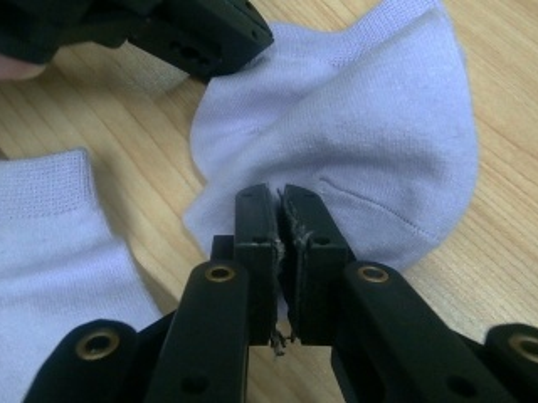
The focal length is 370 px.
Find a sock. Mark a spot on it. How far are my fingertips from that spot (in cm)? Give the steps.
Where the fingertips would meet: at (267, 222), depth ≈ 11.2 cm
Sock: at (338, 120), depth ≈ 8.2 cm
Ahead = object depth - fingertip depth = 8.2 - 11.2 = -3.0 cm
Right of the fingertips ≈ 1.4 cm
Down from the fingertips ≈ -2.5 cm
Straight-line distance = √(ahead² + right² + down²) = √((-3.0)² + 1.4² + (-2.5)²) = 4.1 cm
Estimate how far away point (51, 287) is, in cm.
10.2
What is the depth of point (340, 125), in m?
0.082
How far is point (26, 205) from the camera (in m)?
0.099
